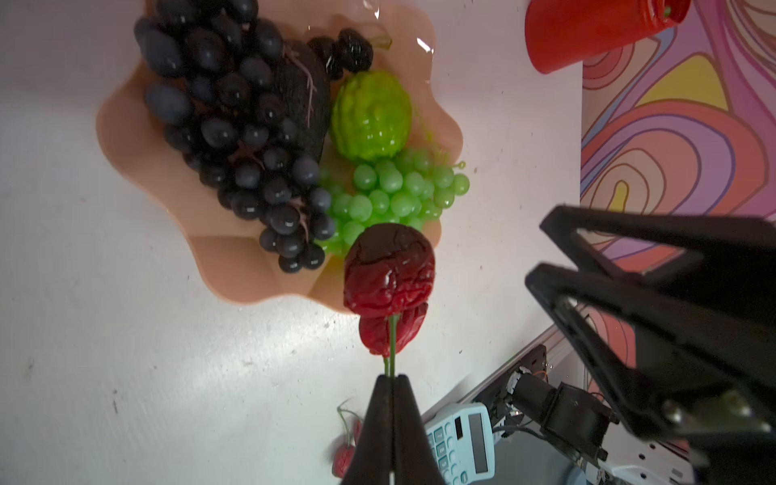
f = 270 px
from the camera's view, the fruit bowl seen at (241, 273) is, relative to the bumpy lime-green ball, on the left.
The way the fruit bowl seen at (241, 273) must go, vertically in the frame, to land at the bumpy lime-green ball is up.
